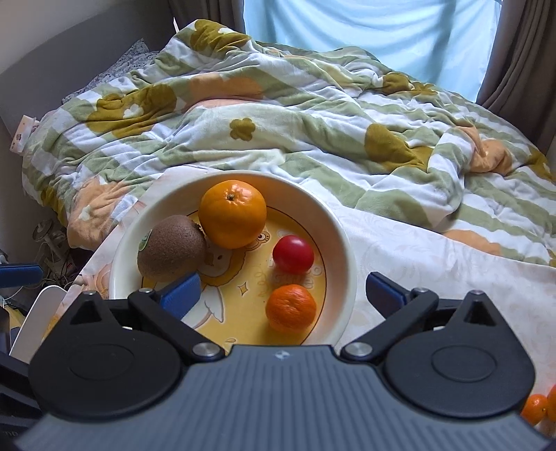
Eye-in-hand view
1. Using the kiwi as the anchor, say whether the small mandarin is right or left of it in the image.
right
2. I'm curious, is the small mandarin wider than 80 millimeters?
no
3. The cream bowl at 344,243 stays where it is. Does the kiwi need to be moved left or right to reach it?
right
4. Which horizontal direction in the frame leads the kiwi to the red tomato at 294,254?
right
